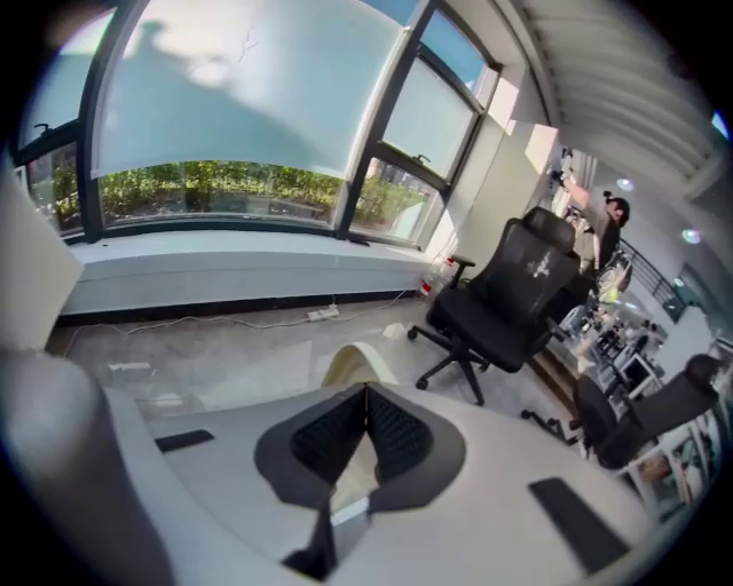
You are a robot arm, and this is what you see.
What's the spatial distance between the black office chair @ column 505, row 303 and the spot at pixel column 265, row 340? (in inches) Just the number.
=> 52.4
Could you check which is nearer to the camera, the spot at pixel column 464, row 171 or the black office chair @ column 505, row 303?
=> black office chair @ column 505, row 303
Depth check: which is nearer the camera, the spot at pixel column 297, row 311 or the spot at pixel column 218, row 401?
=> spot at pixel column 218, row 401
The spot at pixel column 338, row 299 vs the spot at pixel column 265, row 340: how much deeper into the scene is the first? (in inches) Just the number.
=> 15.1
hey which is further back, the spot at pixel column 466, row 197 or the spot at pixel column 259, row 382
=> spot at pixel column 466, row 197
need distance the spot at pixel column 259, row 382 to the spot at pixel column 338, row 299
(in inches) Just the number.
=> 27.7
